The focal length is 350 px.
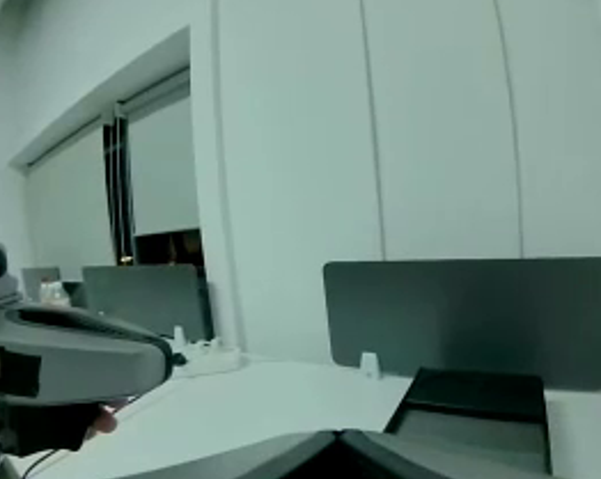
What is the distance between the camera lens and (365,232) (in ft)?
2.644

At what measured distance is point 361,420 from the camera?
54.1 centimetres

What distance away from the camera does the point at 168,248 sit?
4.893 feet

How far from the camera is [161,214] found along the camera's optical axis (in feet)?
4.916

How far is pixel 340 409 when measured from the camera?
589 mm

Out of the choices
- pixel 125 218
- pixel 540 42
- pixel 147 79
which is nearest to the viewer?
pixel 540 42

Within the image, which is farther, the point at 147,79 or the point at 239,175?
the point at 147,79

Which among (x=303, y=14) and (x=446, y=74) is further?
(x=303, y=14)

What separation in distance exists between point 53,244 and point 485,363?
100.78 inches

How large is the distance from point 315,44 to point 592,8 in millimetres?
644

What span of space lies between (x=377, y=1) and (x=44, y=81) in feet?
6.937

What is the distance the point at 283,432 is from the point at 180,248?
106.8 centimetres

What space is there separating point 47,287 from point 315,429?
1.371 m

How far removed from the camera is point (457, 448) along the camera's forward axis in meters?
0.354

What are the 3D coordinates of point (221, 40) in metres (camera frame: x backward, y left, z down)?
(-1.005, 0.253, -0.620)

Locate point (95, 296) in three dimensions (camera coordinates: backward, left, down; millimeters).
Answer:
(-1398, 894, 237)

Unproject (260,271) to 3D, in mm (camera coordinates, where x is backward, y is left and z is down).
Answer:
(-987, 116, 91)

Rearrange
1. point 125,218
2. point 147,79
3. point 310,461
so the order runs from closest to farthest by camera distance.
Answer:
1. point 310,461
2. point 147,79
3. point 125,218

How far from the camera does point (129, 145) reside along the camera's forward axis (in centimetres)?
159.9

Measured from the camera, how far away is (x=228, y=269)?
1.024 metres

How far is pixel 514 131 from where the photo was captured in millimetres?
611

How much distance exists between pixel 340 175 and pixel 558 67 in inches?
21.00

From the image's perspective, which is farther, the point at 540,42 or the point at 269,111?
the point at 269,111
